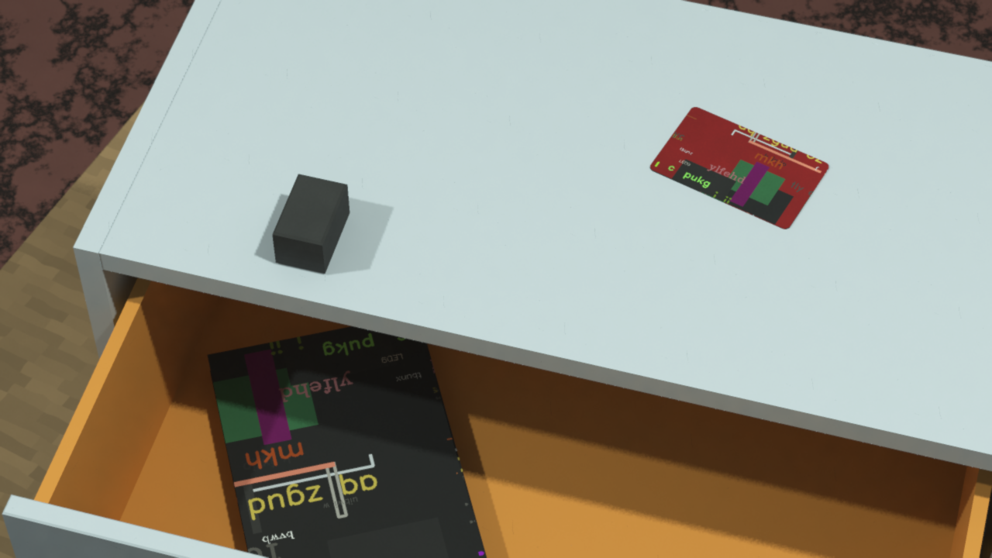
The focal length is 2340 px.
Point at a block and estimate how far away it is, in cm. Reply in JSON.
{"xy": [311, 223], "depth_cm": 123.9}
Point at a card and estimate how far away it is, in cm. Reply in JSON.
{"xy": [739, 167], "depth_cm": 129.7}
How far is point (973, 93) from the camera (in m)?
1.331
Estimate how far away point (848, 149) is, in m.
1.306
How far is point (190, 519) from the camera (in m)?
1.345
